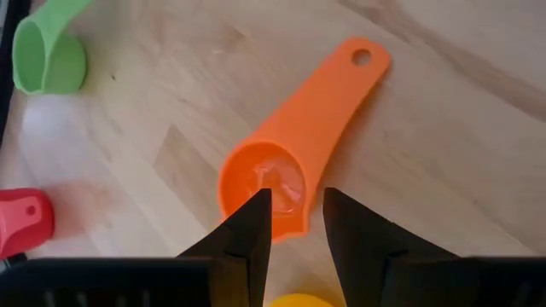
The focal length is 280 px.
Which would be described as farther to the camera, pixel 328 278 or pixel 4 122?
pixel 4 122

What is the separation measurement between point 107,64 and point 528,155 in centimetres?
33.2

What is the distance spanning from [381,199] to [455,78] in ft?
0.232

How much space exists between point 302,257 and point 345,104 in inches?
4.04

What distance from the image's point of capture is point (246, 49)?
0.630ft

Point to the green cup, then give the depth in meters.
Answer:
[47, 55], 0.254 meters

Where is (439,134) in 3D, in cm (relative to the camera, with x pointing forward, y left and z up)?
(13.8, -8.3, 1.1)

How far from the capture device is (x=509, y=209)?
0.126m

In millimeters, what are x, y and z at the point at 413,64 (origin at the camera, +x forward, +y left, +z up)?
(142, -71, 47)

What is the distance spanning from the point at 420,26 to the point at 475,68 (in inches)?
1.33

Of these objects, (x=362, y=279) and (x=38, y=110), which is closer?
(x=362, y=279)

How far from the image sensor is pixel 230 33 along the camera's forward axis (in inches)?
7.79

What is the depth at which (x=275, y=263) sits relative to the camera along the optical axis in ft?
0.628

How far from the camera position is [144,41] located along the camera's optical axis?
24.4cm

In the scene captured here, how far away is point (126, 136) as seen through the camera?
0.266 meters

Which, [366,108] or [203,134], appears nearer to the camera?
[366,108]

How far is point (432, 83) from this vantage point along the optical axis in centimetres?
13.8

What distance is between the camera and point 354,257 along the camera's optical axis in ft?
0.256
